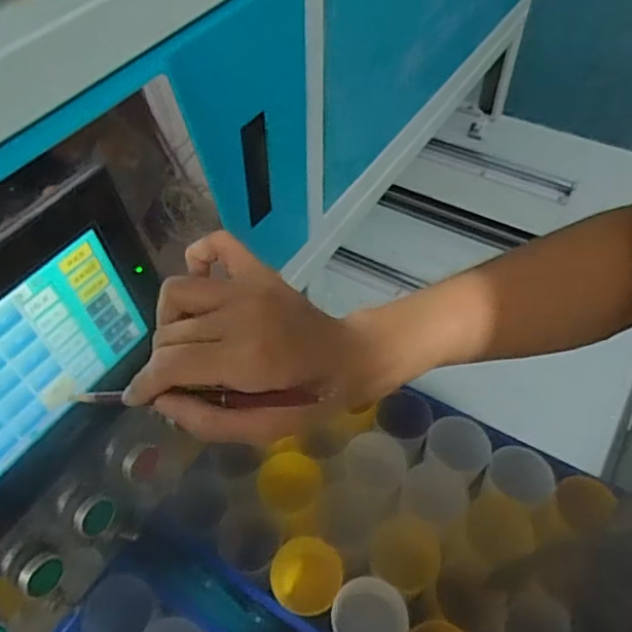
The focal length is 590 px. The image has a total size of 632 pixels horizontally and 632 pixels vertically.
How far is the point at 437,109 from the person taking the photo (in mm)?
855

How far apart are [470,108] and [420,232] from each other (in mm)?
368

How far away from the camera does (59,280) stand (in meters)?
0.33

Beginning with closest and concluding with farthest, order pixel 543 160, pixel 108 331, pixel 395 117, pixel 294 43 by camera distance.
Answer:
pixel 108 331 < pixel 294 43 < pixel 395 117 < pixel 543 160

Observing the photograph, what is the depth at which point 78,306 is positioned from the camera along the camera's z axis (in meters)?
0.34

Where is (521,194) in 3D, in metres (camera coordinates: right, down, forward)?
(0.369, -0.219, 1.066)

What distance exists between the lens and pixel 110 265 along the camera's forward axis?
1.139ft

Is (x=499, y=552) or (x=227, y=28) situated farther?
(x=499, y=552)

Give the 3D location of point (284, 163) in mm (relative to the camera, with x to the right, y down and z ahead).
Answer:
(-32, -151, 578)

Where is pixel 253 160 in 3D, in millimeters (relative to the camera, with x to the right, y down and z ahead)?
(-55, -136, 509)

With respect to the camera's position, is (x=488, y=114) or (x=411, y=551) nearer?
(x=411, y=551)

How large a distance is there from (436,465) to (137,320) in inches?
13.29

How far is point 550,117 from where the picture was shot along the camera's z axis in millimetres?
1407

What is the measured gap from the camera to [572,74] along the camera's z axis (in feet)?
4.36

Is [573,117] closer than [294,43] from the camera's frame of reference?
No

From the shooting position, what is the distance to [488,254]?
3.247 feet

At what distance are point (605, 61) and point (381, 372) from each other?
1.30 metres

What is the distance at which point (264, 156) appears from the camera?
1.708 ft

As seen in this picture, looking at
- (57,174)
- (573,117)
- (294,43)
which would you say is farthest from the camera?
(573,117)

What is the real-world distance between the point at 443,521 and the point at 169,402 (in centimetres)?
35.5

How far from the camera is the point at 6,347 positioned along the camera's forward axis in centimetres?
30.8

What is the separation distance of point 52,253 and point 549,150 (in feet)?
3.44

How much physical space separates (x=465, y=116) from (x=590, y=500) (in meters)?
0.88
